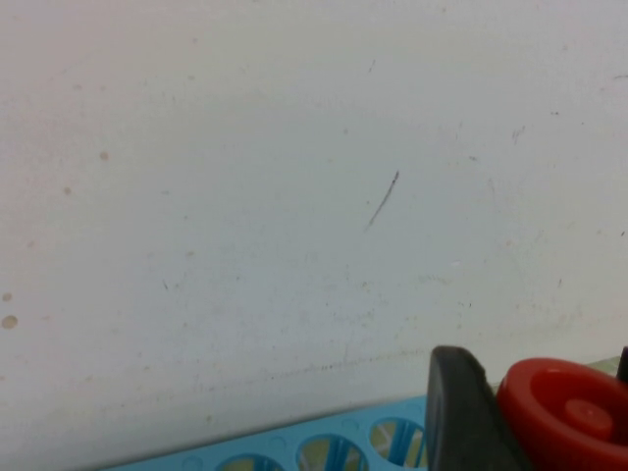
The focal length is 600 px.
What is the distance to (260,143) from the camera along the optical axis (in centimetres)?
22.4

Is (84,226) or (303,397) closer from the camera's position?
(84,226)

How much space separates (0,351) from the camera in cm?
21.6

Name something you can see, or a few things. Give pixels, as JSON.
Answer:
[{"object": "red-capped test tube", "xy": [568, 415]}]

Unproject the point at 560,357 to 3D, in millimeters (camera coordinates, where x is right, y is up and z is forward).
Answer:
(155, -74, 382)

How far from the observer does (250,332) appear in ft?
0.862

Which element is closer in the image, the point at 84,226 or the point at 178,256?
the point at 84,226

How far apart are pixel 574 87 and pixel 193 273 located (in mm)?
195

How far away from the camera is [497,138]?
0.275 m

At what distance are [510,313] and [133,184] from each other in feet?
0.739

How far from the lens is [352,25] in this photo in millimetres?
220

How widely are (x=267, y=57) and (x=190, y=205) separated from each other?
61 millimetres

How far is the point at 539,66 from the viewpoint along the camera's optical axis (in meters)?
0.267

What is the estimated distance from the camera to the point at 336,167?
0.244 meters

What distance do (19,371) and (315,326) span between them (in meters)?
0.123

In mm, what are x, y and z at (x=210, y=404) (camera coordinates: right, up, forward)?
(-48, -74, 270)

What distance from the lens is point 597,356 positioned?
40.2cm
